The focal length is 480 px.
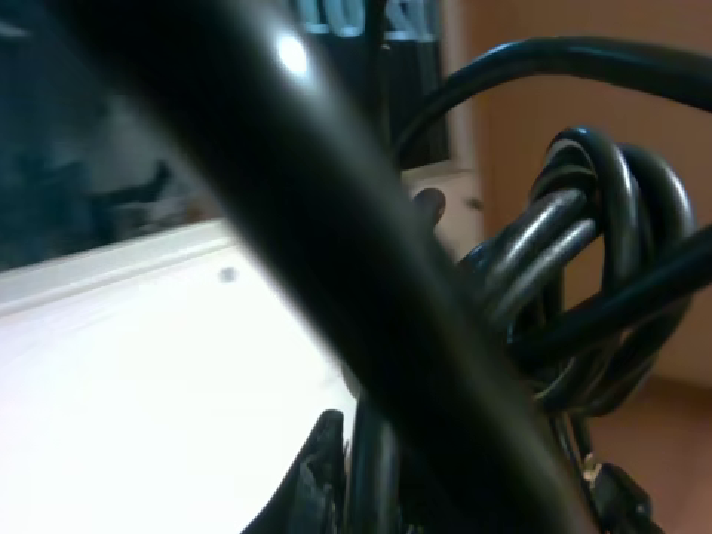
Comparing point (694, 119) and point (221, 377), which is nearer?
point (221, 377)

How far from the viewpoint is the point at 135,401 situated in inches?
19.92

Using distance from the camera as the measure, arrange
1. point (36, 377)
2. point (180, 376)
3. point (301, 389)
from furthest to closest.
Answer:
point (301, 389) → point (180, 376) → point (36, 377)

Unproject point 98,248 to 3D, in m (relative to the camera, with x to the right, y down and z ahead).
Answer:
(-0.266, -0.019, 0.509)

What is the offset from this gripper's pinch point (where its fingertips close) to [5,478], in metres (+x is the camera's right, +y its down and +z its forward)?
(-0.308, 0.150, 0.333)

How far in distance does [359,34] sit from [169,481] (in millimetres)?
676

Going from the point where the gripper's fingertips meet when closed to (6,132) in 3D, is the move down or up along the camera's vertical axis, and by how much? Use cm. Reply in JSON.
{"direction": "up", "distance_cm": 17.0}

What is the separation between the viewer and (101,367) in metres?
0.481

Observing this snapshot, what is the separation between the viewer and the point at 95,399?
0.478m

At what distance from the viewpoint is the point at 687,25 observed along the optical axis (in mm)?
645

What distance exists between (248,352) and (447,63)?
67.9 centimetres

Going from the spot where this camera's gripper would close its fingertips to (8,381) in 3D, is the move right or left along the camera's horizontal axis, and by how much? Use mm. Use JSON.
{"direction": "left", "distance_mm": 304}

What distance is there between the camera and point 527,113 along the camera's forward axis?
85.1 cm

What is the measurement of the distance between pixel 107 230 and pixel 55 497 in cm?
26.3

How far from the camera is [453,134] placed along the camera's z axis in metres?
0.978

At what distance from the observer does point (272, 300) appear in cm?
62.3

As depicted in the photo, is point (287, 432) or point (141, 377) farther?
point (287, 432)

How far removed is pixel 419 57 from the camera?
34.65 inches

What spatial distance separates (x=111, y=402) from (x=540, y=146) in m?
0.766

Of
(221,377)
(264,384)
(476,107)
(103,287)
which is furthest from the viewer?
(476,107)

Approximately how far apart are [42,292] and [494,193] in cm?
76.9

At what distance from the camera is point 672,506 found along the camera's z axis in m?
0.545

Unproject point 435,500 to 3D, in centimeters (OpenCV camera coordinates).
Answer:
(1.0, 3.0, 6.2)

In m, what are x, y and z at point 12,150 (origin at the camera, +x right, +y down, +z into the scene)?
(-0.349, -0.119, 0.503)

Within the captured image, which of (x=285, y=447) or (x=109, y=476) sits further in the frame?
(x=285, y=447)

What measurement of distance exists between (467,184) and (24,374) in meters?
0.778

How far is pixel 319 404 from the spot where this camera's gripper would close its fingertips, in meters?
0.622
